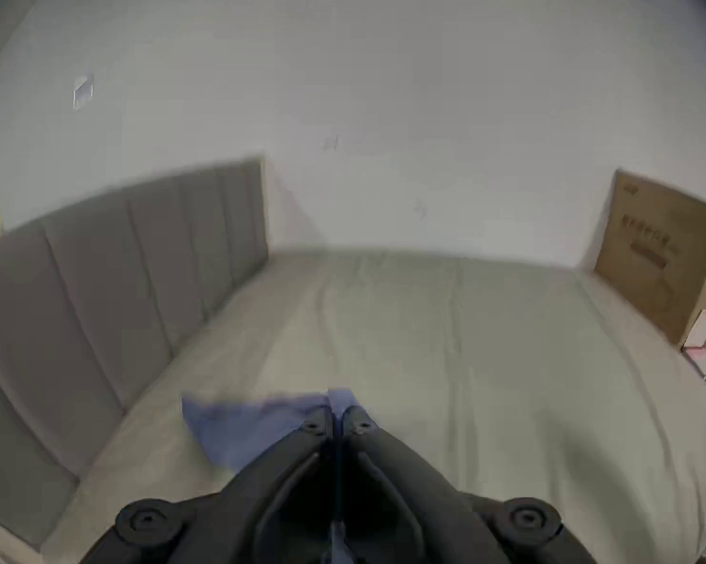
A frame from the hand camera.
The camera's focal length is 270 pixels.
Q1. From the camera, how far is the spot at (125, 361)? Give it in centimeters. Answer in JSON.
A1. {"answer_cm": 33.6}

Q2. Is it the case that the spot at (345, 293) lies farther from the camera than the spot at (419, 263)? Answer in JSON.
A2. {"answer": false}

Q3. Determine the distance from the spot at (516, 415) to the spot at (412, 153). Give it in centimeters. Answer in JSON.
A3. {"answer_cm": 85.7}

